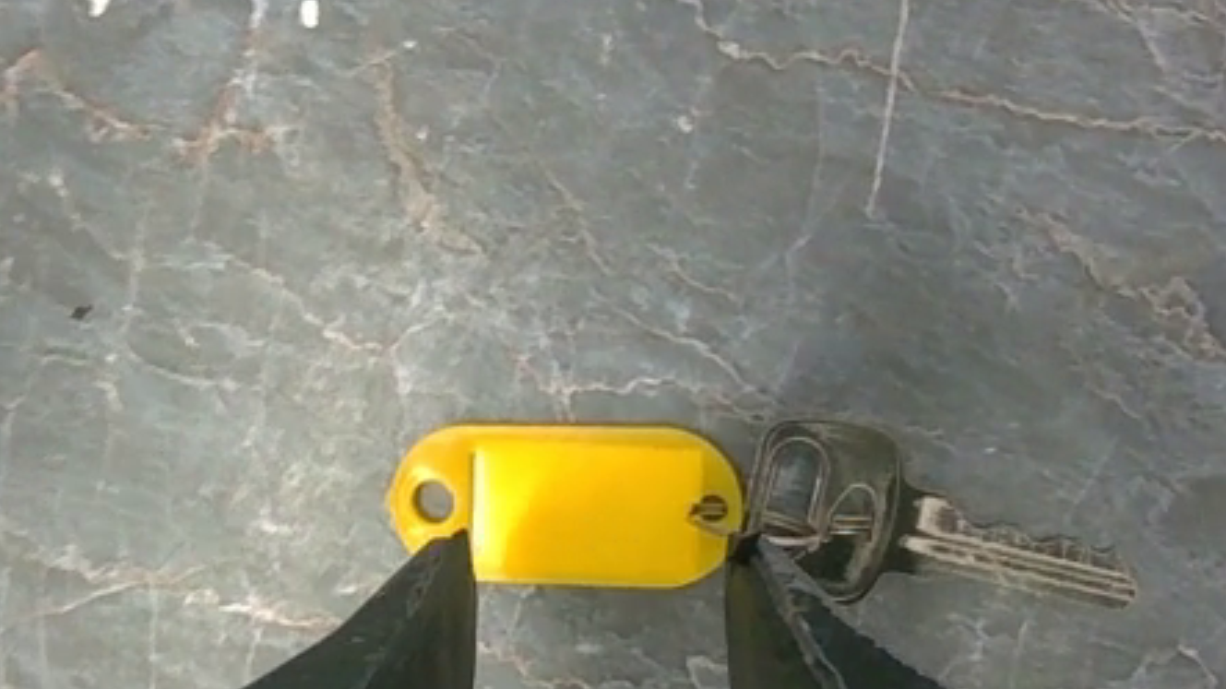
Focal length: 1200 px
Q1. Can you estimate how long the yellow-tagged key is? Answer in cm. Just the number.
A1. 4.9

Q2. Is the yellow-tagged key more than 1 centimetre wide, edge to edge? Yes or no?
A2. yes

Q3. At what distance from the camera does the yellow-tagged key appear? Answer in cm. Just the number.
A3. 16.3

